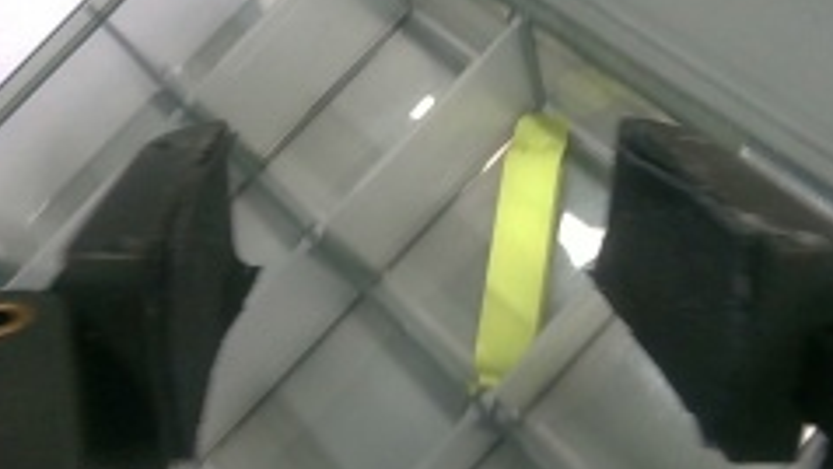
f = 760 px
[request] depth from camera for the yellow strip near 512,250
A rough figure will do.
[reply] approx. 0.17 m
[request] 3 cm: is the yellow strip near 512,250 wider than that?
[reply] no
